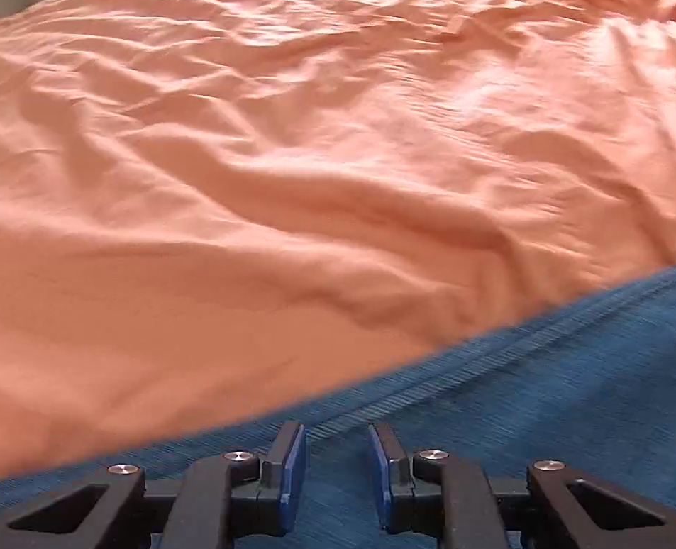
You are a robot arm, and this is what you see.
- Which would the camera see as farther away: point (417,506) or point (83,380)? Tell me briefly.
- Measured from the camera, the farther of point (417,506) and point (83,380) is point (83,380).
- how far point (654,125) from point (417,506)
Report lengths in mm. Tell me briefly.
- Going straight from point (654,125) to point (417,506) covers 337 mm.
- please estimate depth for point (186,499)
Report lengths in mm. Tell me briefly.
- In camera coordinates, point (186,499) has a depth of 81 mm.
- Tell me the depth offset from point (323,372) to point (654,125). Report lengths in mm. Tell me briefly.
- In this image, point (654,125) is behind point (323,372) by roughly 101 mm.
